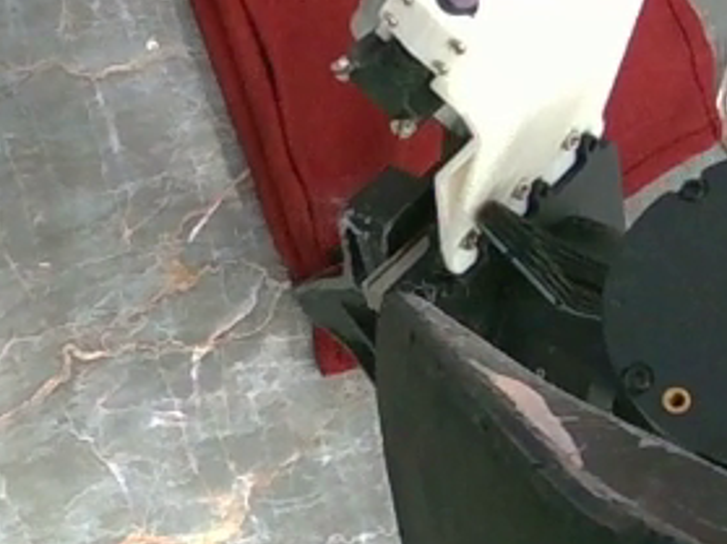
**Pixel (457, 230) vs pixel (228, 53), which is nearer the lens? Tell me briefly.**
Should be pixel (457, 230).

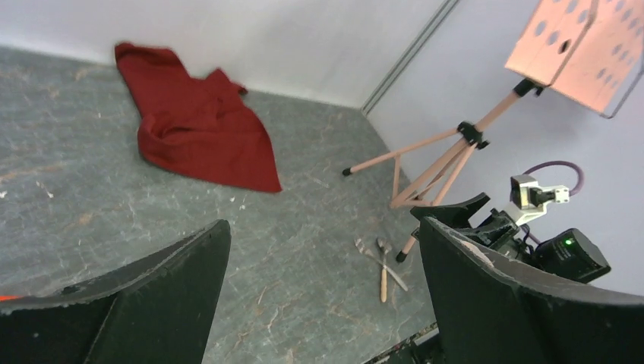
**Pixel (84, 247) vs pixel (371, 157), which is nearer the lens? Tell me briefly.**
Should be pixel (84, 247).

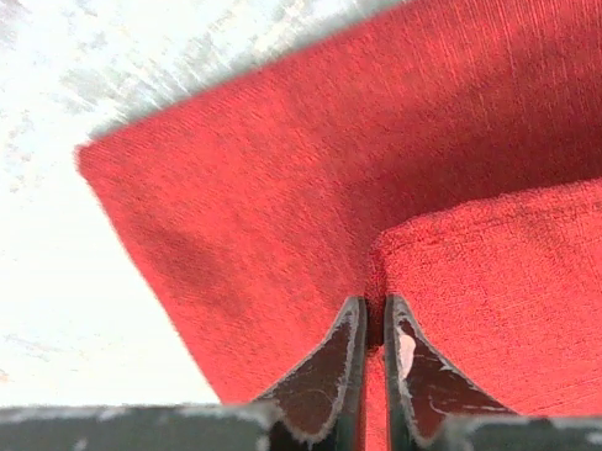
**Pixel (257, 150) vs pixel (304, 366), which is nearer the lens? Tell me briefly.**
Should be pixel (304, 366).

